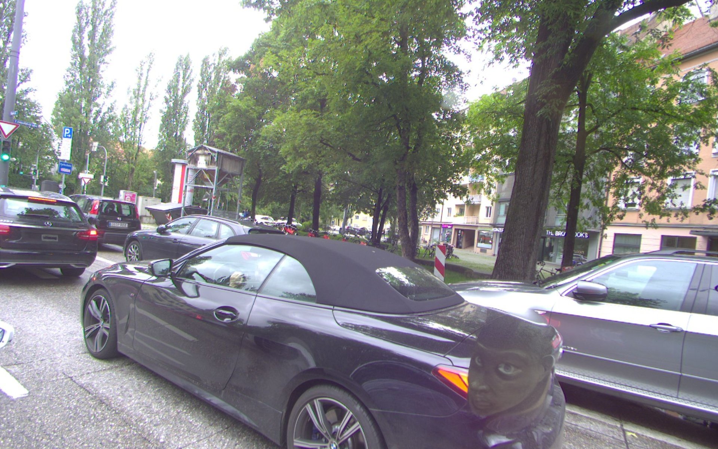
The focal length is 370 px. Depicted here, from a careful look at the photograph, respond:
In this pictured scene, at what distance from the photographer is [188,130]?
63.7 meters

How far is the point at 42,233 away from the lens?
18.9ft

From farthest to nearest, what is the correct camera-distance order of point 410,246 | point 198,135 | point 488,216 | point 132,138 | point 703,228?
point 198,135, point 132,138, point 488,216, point 703,228, point 410,246

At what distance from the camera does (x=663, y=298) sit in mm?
4725

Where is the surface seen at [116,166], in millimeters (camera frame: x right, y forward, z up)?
(-37093, 55953, 9874)

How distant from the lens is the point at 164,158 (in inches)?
2509

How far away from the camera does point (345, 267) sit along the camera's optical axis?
2469 millimetres

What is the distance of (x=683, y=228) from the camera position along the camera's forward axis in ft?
81.5

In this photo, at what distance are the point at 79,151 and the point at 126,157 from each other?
7.54 metres

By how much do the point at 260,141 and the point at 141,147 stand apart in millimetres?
51276

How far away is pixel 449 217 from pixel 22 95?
55.0m

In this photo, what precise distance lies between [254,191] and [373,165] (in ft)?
60.3

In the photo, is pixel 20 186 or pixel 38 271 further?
pixel 20 186

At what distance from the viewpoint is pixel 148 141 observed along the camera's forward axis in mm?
58103

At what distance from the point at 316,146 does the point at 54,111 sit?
172 ft

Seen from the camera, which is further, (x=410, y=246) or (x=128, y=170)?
(x=128, y=170)

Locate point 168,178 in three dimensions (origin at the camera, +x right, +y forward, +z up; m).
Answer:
(-33.07, 63.33, 9.24)

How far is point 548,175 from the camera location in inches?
375

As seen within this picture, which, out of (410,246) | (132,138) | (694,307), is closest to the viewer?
(694,307)

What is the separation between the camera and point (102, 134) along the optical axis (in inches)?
1997

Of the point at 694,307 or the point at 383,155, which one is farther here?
the point at 383,155

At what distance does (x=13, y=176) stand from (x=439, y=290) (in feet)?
207

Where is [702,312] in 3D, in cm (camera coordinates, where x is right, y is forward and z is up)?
(312, 336, -68)
